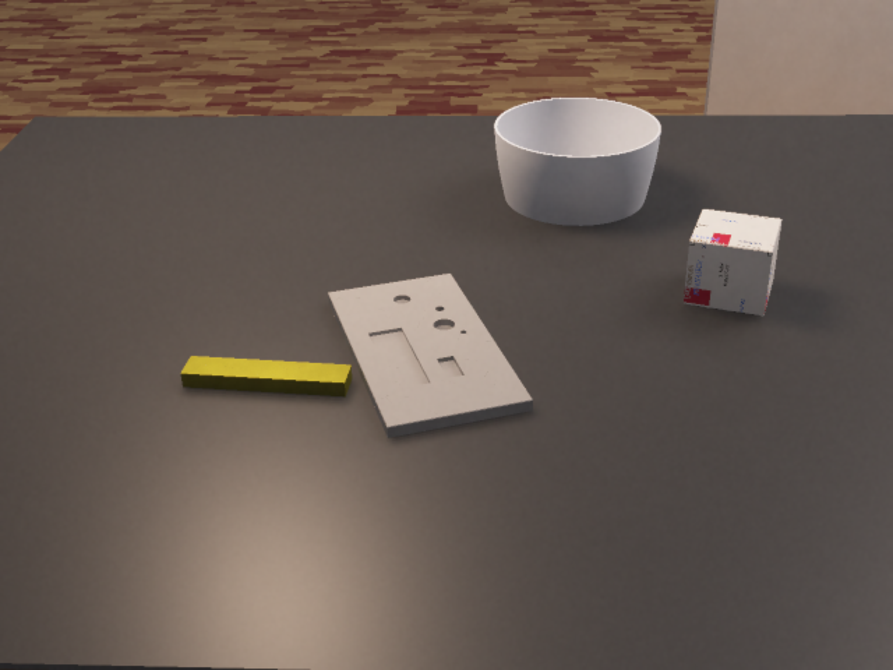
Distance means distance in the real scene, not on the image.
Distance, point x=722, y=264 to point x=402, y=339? 258 mm
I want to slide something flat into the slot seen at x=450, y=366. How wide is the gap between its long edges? 13 mm
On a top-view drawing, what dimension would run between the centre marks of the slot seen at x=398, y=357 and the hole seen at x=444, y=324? 58 mm
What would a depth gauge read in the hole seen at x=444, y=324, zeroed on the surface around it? 6 mm
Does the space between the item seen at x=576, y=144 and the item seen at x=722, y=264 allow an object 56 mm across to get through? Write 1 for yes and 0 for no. 1
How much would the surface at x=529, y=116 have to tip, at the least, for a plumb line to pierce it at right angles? 85°
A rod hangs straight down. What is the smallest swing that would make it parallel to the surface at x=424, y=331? 90°
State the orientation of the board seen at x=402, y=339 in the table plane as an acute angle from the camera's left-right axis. 73°
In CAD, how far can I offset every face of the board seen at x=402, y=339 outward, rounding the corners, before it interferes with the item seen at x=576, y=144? 140 mm
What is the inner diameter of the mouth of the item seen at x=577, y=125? 151 mm
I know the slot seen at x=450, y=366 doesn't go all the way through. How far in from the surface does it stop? 4 mm
